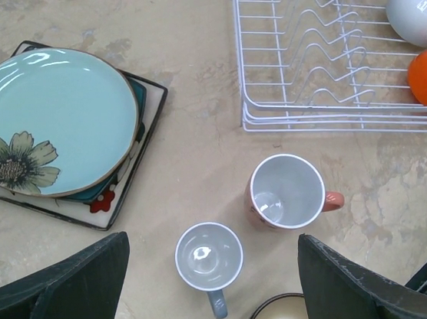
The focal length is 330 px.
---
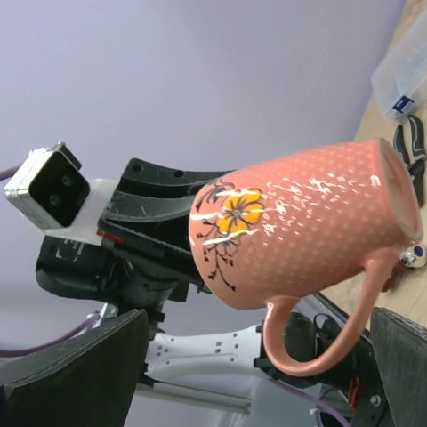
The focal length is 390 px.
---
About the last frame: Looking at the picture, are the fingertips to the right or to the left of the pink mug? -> left
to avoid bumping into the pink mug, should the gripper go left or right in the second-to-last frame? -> left
